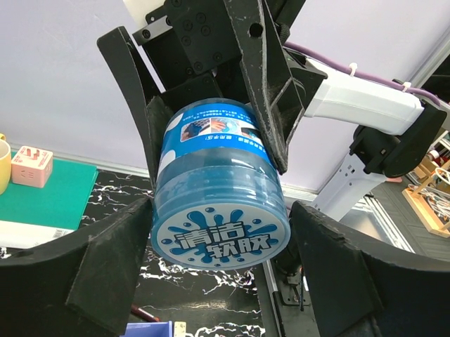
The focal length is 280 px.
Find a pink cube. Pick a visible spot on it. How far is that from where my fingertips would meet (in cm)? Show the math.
Where the fingertips would meet: at (222, 206), depth ~ 14.9 cm
Pink cube: at (31, 165), depth ~ 55.6 cm
Forward = object depth - fingertip depth = 55.6 - 14.9 = 40.7 cm
Right of the fingertips ~ -39.6 cm
Down from the fingertips ~ -3.1 cm
Distance = sqrt(forward**2 + right**2 + down**2) = sqrt(40.7**2 + (-39.6)**2 + (-3.1)**2) = 56.9 cm
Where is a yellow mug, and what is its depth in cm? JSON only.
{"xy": [3, 165], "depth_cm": 50.7}
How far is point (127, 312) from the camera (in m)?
0.117
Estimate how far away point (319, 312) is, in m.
0.112
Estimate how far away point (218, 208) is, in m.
0.106
